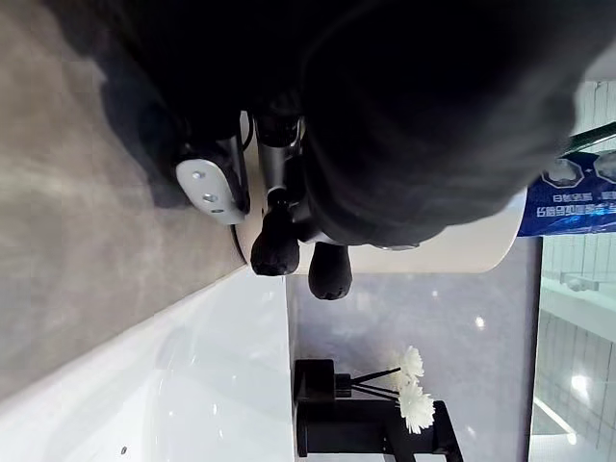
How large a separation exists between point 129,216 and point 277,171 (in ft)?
0.176

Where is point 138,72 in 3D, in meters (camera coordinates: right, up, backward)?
(-0.046, 0.044, -0.076)

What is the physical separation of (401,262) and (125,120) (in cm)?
13.8

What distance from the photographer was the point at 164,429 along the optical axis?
0.721ft

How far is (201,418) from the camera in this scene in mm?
226

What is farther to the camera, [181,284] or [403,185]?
[181,284]

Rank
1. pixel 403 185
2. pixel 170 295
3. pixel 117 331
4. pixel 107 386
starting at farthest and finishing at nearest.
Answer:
pixel 107 386 > pixel 170 295 > pixel 117 331 > pixel 403 185

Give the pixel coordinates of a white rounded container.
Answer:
(453,245)

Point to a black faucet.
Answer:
[356, 433]

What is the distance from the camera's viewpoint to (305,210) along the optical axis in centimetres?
10.2

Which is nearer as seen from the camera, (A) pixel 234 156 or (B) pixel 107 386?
(A) pixel 234 156

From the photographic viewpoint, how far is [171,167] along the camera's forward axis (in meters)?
0.089

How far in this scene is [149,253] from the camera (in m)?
0.107

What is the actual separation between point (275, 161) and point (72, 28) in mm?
65

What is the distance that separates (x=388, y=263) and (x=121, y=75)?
0.139 meters

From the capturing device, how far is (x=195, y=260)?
5.52 inches

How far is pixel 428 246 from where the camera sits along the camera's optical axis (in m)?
0.158

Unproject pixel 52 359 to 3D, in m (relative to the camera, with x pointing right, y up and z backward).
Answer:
(-0.071, -0.032, -0.078)

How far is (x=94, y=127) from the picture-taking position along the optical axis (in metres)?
0.073
